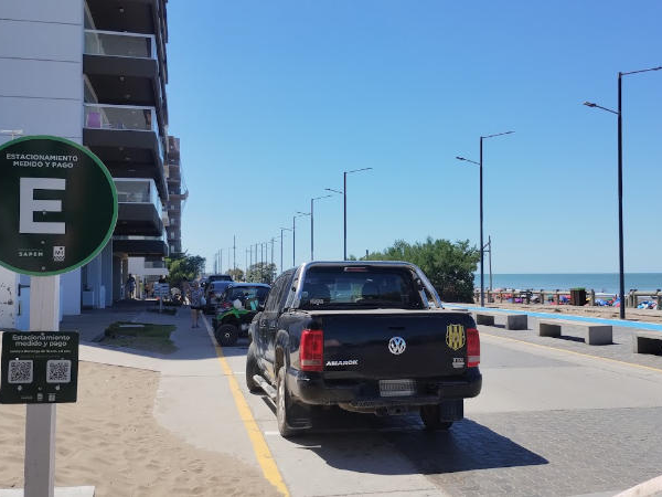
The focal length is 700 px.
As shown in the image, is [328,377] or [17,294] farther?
[17,294]

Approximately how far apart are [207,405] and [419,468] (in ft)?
14.0

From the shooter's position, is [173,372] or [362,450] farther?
[173,372]

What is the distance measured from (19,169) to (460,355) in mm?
4825

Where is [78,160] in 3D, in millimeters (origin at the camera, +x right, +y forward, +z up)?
(-1435, 4058, 500)

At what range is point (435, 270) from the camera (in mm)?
52923

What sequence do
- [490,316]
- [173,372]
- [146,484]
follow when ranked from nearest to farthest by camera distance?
[146,484] → [173,372] → [490,316]

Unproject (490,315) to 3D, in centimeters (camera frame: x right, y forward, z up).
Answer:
(561, 2435, -235)

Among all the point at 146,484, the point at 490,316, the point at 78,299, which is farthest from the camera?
the point at 78,299

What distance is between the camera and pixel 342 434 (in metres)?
8.26

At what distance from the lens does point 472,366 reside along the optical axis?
740 centimetres

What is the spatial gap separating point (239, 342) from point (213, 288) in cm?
1815

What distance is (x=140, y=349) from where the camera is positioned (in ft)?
57.3

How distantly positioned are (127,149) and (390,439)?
3242 centimetres

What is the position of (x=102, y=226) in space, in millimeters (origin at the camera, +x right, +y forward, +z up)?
(-1297, 4034, 122)

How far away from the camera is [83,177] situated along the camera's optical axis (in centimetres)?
405

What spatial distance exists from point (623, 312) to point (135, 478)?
23.6 metres

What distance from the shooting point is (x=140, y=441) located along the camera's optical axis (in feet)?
25.6

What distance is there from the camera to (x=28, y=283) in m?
20.8

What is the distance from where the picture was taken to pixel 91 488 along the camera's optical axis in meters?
5.44

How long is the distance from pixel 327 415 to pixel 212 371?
16.5ft

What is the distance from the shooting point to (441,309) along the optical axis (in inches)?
308

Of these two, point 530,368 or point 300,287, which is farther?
point 530,368
